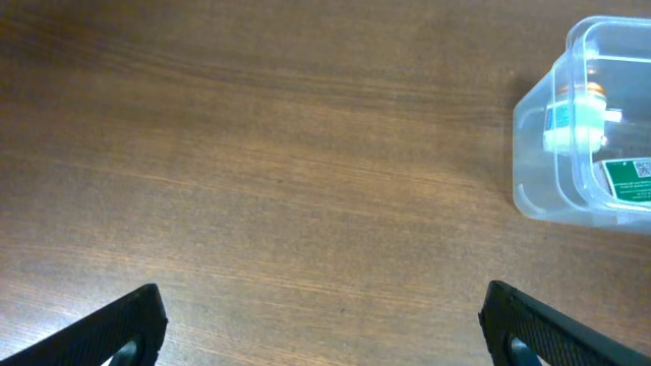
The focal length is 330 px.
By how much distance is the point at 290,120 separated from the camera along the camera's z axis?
1.025 feet

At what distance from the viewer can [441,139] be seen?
305 millimetres

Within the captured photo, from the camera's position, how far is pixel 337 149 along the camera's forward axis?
0.304 metres

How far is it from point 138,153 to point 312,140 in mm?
163

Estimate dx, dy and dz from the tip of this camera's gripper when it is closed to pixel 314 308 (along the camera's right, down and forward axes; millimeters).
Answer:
(-9, 69, 176)

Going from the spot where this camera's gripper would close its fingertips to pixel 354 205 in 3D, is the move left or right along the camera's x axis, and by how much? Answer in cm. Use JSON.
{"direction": "right", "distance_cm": 2.5}

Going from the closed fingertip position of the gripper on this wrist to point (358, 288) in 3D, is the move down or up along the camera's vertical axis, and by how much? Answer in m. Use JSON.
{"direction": "down", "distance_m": 0.053}

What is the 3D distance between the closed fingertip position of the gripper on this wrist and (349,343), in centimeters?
19.5

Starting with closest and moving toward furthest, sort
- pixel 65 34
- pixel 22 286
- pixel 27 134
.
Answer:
pixel 22 286 → pixel 27 134 → pixel 65 34

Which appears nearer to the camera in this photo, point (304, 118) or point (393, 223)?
point (393, 223)

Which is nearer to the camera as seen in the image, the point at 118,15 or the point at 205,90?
the point at 205,90

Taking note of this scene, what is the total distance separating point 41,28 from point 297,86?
28.1 cm

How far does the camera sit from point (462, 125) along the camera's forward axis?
30.8 cm

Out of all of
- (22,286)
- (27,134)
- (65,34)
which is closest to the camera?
(22,286)

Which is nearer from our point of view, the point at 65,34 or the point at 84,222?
the point at 84,222

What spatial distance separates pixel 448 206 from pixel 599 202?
0.366 ft

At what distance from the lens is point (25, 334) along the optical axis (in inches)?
10.63

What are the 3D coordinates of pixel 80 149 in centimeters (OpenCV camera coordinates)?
(-23.3, -3.2, 30.9)

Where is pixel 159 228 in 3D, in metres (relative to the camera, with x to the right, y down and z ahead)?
(-0.148, 0.039, 0.290)

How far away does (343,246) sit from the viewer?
0.283 meters

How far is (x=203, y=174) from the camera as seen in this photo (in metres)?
0.301

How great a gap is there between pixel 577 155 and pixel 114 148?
369mm

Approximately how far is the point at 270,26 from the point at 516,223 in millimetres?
302

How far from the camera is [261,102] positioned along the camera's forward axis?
0.318 metres

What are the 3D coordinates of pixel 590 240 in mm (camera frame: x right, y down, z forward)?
(226, 48, 280)

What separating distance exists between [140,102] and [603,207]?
0.380 metres

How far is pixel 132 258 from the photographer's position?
0.931ft
